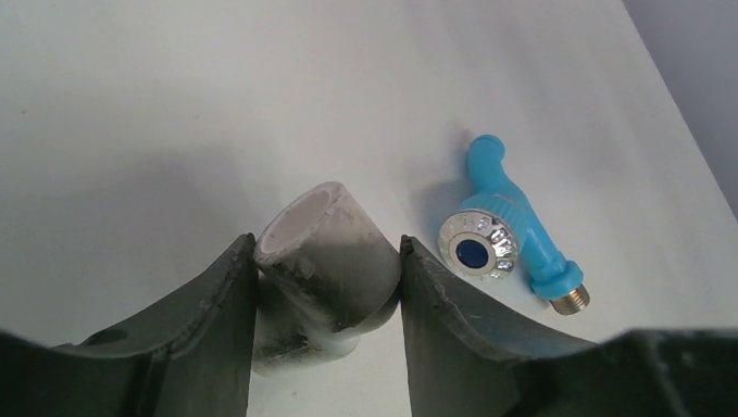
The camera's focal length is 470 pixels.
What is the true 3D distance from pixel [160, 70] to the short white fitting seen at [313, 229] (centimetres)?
10.7 centimeters

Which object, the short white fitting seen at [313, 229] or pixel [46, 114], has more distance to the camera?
pixel [46, 114]

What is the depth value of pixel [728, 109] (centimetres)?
61.5 centimeters

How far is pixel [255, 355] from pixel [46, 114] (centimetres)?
10.5 centimeters

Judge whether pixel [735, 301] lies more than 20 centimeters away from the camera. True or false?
true

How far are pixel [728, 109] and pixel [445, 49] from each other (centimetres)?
50.5 centimeters

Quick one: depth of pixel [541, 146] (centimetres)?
34.7 centimeters

